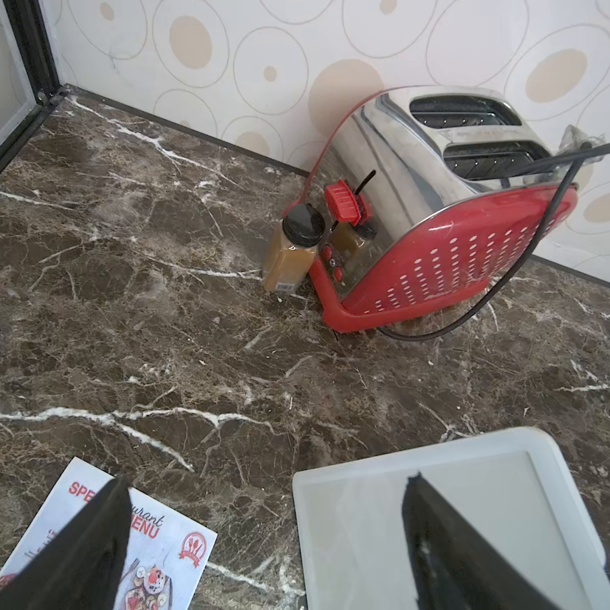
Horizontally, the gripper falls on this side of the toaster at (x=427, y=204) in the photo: left
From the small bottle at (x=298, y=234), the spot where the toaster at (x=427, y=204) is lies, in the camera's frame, 4.1 inches right, 0.6 inches up and 1.9 inches back.
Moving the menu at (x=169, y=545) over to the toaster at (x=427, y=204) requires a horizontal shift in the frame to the right.
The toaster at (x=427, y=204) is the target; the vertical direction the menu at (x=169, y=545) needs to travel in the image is up.
